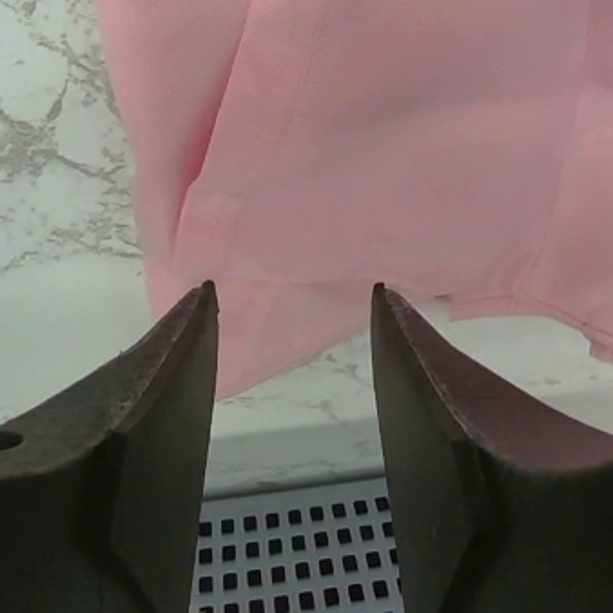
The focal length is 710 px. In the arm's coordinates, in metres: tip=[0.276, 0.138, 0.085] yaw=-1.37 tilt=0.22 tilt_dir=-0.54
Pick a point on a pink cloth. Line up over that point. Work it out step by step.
Pink cloth: at (472, 38)
Where the gripper would land: (255, 123)
Offset right in the picture ~ 0.063 m
Offset up in the picture ~ 0.019 m
Picture right, in the arm's axes = (cos(yaw), sin(yaw)) = (cos(-1.37), sin(-1.37)) = (0.199, -0.980)
Picture up, in the arm's axes = (-sin(yaw), cos(yaw)) = (0.980, 0.199)
Move = offset right * picture right + offset up * picture up = 0.063 * (0.199, -0.980) + 0.019 * (0.980, 0.199) = (0.031, -0.058) m
Target = tip + move = (0.276, 0.138) + (0.031, -0.058) = (0.307, 0.080) m
Distance to move = sqrt(0.031**2 + (-0.058)**2) = 0.066 m
Lined up to begin with (within 0.02 m)? 0.066 >= 0.02, so no
